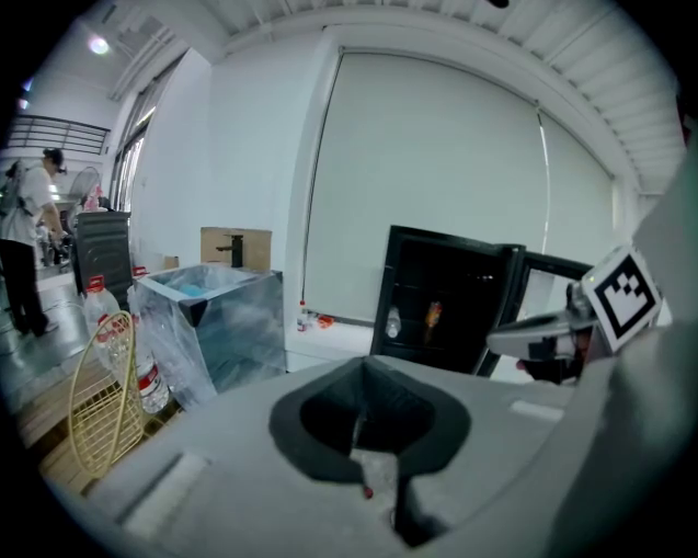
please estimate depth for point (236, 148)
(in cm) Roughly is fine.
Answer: Looks like 78 cm.
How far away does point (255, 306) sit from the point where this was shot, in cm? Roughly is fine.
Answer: Estimated at 68 cm.
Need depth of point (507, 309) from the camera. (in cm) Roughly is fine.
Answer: Approximately 36 cm.
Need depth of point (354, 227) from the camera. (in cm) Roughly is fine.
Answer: Roughly 102 cm from the viewpoint.
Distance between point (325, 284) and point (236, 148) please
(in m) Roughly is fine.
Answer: I get 1.10 m.
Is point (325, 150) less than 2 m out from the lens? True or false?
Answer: True.
